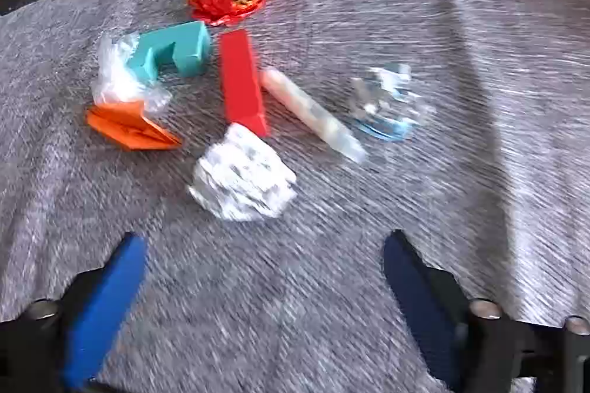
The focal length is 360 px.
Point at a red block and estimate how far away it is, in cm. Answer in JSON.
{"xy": [241, 82], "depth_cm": 21.1}
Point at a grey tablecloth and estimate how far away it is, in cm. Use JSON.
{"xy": [497, 169], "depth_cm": 16.4}
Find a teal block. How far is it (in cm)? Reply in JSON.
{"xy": [174, 50], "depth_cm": 24.2}
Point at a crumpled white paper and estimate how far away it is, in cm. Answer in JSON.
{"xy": [242, 182], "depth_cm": 16.5}
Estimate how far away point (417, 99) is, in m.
0.20
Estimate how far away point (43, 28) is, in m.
0.36
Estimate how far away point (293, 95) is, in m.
0.21
